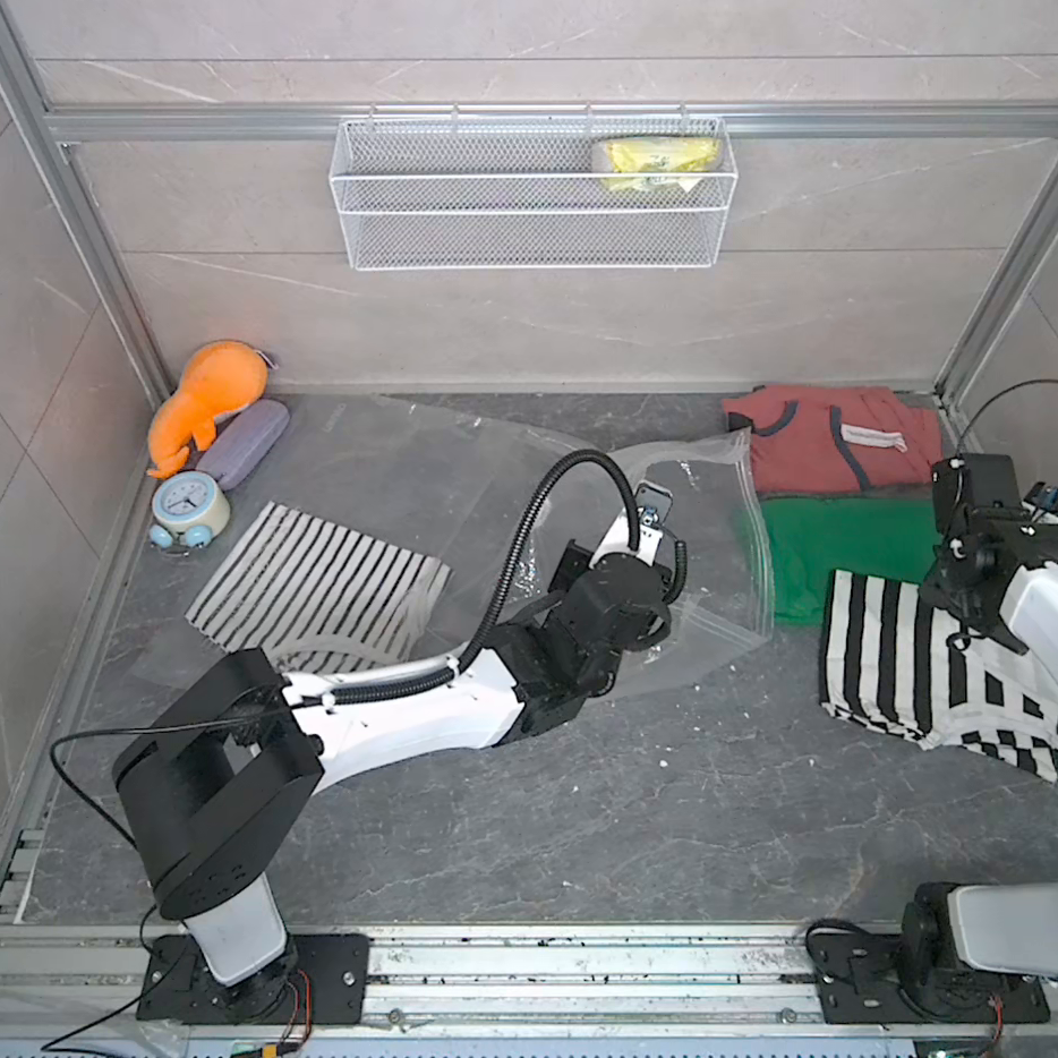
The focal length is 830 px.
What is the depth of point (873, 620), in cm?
97.2
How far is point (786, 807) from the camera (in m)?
0.852
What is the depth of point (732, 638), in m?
0.881
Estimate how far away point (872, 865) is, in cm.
81.5
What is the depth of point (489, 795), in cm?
85.6
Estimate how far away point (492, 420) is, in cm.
119.2
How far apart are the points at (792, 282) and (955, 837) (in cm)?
68.9
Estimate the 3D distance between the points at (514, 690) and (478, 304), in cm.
68.9
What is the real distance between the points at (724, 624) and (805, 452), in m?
0.363
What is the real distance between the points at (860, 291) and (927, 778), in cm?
63.5
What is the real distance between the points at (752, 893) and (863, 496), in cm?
53.4
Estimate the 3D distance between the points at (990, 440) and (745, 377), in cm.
36.1
